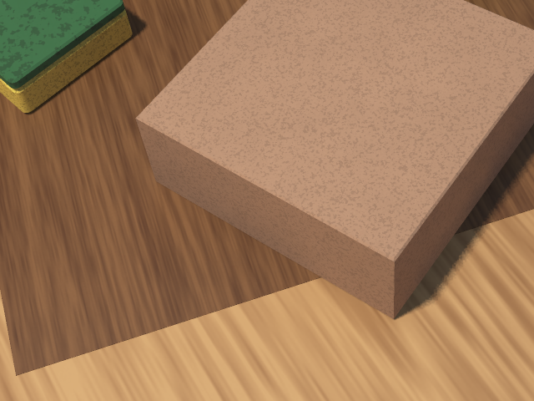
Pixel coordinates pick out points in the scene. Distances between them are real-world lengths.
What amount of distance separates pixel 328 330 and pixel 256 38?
12.2cm

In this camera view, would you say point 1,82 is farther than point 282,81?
Yes

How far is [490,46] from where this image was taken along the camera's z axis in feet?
1.34

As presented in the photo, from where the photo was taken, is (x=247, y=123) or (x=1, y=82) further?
(x=1, y=82)

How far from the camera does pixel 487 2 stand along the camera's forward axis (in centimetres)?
48.1

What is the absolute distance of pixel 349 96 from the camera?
400mm

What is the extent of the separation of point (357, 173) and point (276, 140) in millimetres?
35

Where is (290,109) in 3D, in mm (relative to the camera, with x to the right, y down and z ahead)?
(9, -36, 399)

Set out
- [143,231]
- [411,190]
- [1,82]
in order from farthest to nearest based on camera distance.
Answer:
[1,82]
[143,231]
[411,190]

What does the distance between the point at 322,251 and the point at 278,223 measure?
0.02 m

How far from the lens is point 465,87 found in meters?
0.40

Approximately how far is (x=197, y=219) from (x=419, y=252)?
10.0 centimetres

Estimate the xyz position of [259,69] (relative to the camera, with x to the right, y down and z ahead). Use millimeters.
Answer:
(-3, -52, 412)

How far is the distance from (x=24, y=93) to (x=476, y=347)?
226mm

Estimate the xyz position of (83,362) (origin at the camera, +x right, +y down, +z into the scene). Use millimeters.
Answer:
(-72, 63, 399)

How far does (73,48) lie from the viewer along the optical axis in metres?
0.47

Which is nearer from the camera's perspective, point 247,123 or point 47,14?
point 247,123

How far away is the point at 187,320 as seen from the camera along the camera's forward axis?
40.4 centimetres

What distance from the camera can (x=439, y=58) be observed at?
406 millimetres

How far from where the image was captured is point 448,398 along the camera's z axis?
1.235ft

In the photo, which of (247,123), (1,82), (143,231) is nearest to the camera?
(247,123)

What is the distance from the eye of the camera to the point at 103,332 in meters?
0.41

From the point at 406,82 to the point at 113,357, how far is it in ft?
0.51
